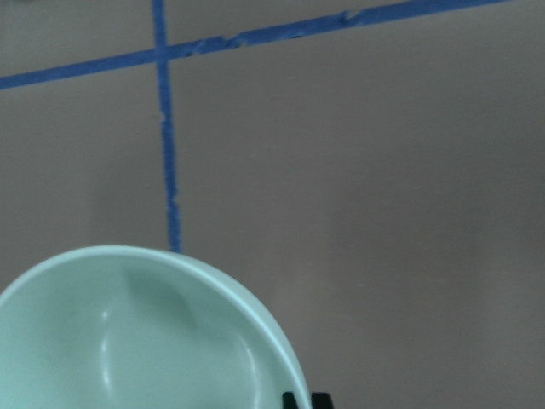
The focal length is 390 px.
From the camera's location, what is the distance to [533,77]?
0.214 metres

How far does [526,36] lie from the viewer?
21.5cm

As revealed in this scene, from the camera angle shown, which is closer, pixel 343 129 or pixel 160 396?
pixel 160 396

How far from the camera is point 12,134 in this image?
0.320 m

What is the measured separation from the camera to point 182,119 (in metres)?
0.276

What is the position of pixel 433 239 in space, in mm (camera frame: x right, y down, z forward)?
(94, 21, 231)

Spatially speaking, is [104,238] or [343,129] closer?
[343,129]

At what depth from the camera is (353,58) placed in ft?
0.793

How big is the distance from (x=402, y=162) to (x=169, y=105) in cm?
16.2

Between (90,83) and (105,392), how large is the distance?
0.711 feet

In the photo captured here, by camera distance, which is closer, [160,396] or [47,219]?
[160,396]

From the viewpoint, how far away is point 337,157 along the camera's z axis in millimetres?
246

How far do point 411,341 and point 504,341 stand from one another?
5.0cm

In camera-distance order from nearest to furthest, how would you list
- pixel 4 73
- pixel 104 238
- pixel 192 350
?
pixel 192 350 < pixel 104 238 < pixel 4 73

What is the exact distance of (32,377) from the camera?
18.5 cm

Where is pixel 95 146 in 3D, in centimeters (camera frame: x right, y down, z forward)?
(-13.4, -4.2, 29.7)

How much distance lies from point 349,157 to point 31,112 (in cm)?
25.4

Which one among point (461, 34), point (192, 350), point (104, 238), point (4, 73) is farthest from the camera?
point (4, 73)

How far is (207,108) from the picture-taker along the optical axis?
270 mm

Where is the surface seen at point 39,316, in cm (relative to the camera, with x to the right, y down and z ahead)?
(-11.0, 5.3, 18.5)

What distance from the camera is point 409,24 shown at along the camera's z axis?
9.14 inches

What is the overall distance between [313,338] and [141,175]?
0.165 metres

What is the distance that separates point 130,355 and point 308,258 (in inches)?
4.59
